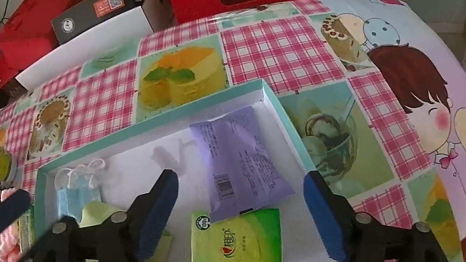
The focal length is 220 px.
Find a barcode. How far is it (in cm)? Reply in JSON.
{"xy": [223, 186], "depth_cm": 15.2}
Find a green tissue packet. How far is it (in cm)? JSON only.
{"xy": [245, 243], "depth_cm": 12.8}
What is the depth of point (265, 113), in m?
0.206
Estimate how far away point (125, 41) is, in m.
0.355
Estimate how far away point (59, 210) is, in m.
0.155
